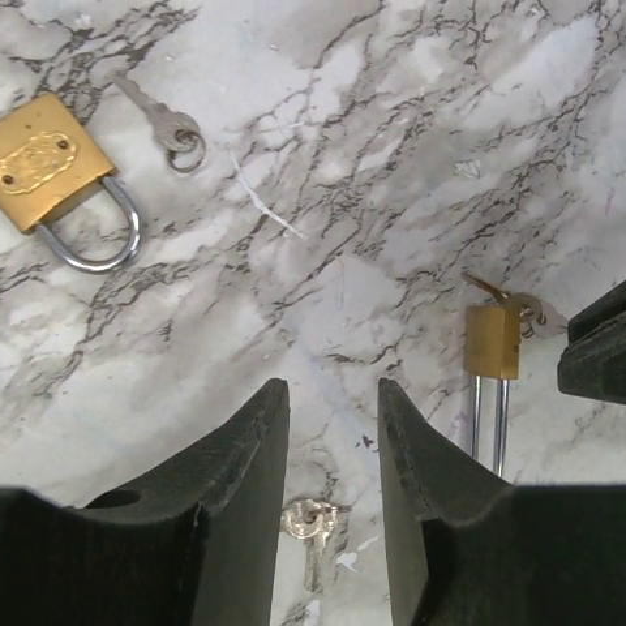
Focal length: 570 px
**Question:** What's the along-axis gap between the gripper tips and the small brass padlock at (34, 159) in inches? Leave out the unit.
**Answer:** 3

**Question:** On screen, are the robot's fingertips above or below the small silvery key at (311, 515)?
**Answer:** above

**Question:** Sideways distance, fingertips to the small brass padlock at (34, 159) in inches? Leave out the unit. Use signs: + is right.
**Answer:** -4

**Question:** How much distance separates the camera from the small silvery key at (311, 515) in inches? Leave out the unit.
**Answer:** 8

